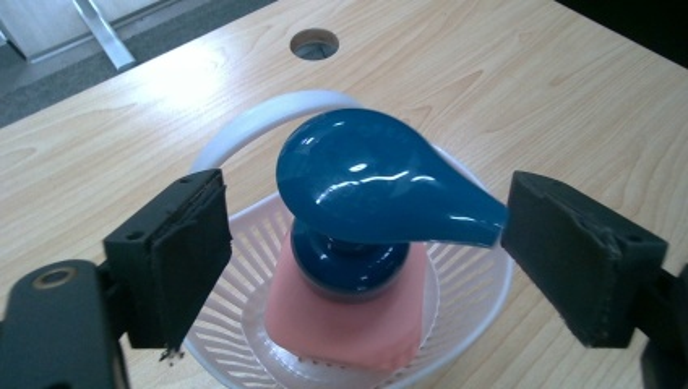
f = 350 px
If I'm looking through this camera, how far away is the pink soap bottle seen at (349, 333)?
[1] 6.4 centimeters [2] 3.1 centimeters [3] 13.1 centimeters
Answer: 3
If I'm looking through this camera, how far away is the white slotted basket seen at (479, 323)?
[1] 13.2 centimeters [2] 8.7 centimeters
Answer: 1
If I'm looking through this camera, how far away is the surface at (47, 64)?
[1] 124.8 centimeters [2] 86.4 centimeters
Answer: 1
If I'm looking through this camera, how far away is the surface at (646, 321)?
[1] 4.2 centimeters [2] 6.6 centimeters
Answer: 2
